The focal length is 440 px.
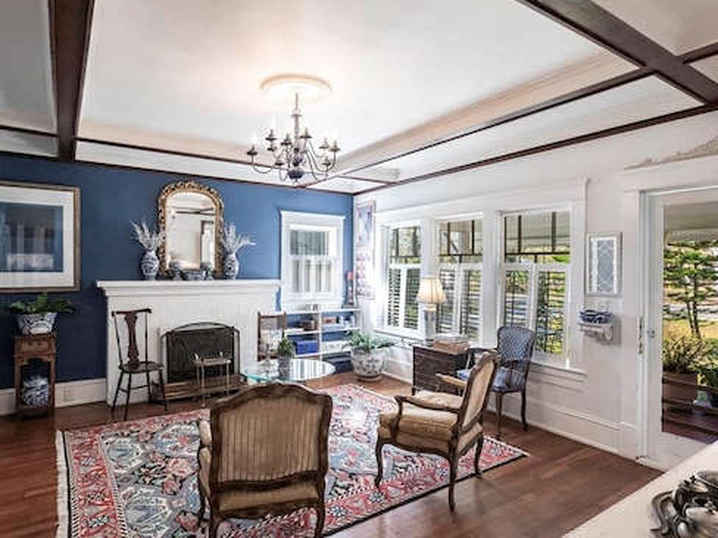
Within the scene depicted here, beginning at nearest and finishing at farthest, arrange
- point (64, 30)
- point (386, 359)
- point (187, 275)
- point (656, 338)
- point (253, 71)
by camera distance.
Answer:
1. point (64, 30)
2. point (253, 71)
3. point (656, 338)
4. point (187, 275)
5. point (386, 359)

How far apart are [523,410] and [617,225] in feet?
6.01

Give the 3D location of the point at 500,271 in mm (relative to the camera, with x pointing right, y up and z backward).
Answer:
(1500, -22, -4782)

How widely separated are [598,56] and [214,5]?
7.38 feet

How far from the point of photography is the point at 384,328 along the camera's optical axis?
20.3 feet

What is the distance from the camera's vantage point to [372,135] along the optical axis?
14.1 feet

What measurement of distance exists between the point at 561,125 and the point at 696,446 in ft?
9.26

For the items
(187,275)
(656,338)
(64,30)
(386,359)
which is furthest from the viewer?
(386,359)

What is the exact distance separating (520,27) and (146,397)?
15.8 feet

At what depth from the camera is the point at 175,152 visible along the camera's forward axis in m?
4.27

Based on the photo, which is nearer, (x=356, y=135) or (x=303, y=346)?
(x=356, y=135)

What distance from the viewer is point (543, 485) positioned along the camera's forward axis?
3.13 metres

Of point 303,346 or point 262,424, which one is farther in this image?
point 303,346

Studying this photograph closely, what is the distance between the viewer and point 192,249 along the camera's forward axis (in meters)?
5.22

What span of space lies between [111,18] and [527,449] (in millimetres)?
4174

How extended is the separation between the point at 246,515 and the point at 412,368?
11.3ft

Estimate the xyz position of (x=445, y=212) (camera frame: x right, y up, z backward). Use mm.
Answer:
(999, 671, -5231)

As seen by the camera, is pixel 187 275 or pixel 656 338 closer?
pixel 656 338

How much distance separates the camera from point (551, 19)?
7.31 ft

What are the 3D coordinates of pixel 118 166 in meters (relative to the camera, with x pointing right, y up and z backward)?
(-2.73, 1.16, -4.75)

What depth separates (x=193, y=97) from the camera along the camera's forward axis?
322 cm

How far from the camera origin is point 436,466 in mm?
3328

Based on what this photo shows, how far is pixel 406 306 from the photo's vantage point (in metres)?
5.98
